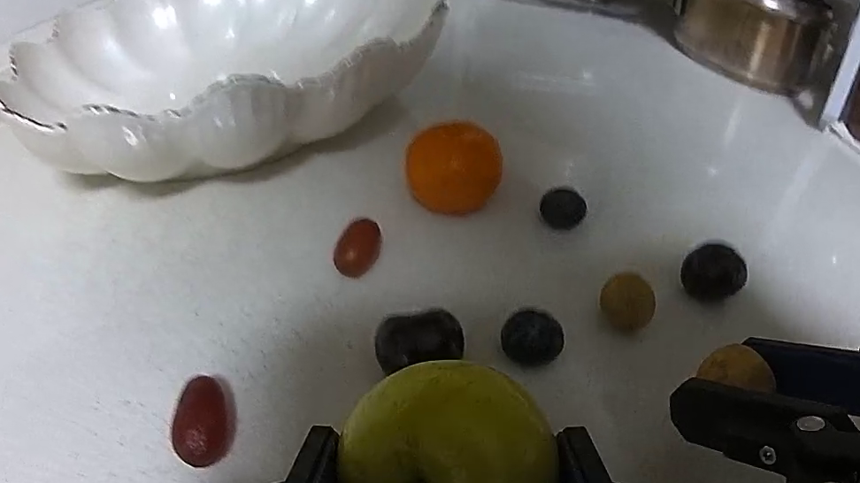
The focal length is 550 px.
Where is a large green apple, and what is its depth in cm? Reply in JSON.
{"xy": [445, 451], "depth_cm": 9.6}
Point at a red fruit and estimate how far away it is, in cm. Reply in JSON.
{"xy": [204, 408], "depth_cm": 15.9}
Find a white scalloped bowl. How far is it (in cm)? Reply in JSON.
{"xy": [293, 65], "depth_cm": 34.0}
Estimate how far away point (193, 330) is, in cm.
19.5
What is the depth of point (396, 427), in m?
0.100
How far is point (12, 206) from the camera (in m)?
0.245
